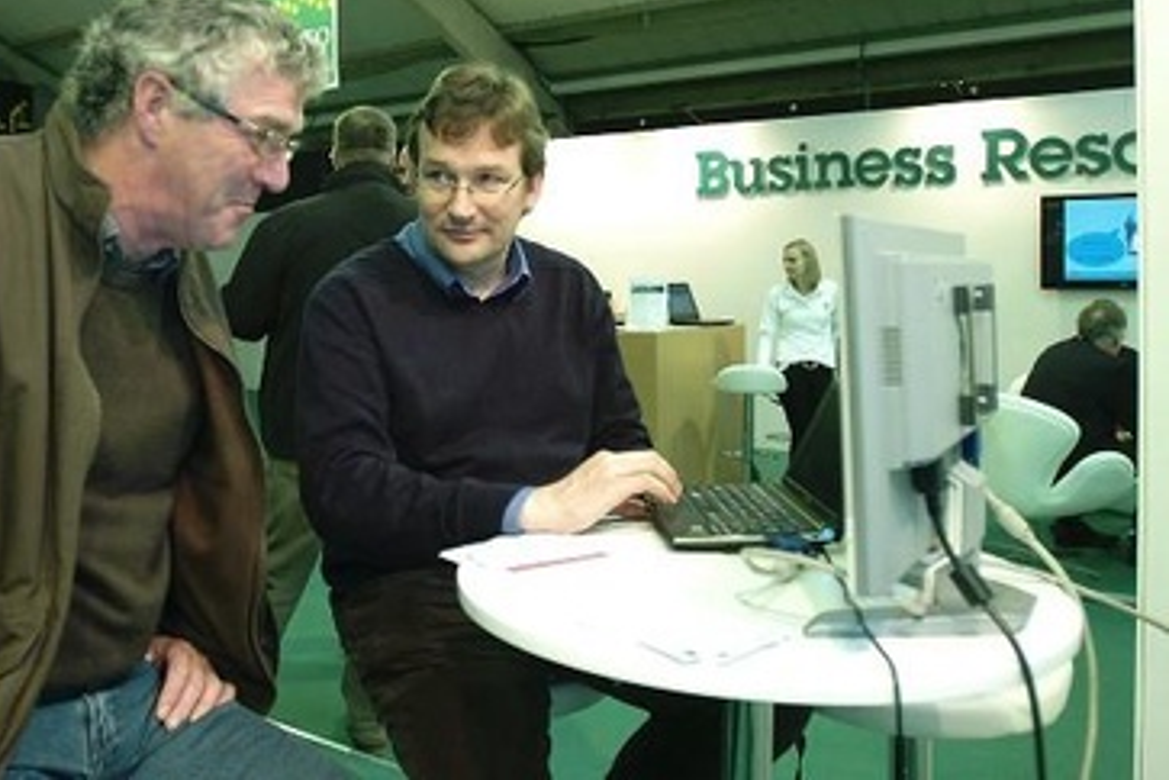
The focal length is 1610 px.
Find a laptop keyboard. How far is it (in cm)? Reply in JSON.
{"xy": [742, 510], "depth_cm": 209.3}
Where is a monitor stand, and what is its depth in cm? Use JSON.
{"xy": [929, 610], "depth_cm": 169.9}
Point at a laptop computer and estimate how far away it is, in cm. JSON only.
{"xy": [768, 501], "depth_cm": 214.7}
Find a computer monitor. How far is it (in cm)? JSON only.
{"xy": [912, 401], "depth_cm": 160.5}
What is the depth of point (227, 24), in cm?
188.4
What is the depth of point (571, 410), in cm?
237.5
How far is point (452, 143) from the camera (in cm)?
233.1
